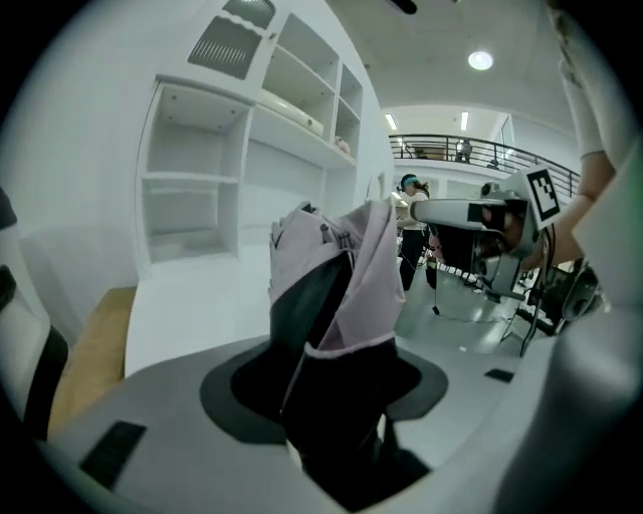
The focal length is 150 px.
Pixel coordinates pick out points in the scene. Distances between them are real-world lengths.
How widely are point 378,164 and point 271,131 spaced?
159.7 centimetres

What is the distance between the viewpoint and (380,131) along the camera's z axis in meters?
1.507

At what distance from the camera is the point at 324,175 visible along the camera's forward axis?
98.3cm

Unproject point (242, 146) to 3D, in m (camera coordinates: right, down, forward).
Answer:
(-0.233, -0.321, 0.349)

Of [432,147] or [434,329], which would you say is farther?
[432,147]

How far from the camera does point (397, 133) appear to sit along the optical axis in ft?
10.950

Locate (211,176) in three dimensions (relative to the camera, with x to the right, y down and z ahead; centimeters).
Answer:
(-29.1, -21.1, 31.4)

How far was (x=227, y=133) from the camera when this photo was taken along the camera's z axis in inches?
16.54

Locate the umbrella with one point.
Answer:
[347,266]

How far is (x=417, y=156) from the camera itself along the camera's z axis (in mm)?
3483

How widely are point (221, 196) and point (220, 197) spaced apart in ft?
0.045

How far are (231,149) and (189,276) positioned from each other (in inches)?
16.70

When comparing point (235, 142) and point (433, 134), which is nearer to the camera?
point (235, 142)

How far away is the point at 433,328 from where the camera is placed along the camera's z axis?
137.7 cm

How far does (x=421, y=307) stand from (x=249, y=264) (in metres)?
2.125

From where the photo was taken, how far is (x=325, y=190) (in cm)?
101.9

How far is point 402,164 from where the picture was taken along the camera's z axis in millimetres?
3634

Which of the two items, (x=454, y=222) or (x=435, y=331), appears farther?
(x=435, y=331)
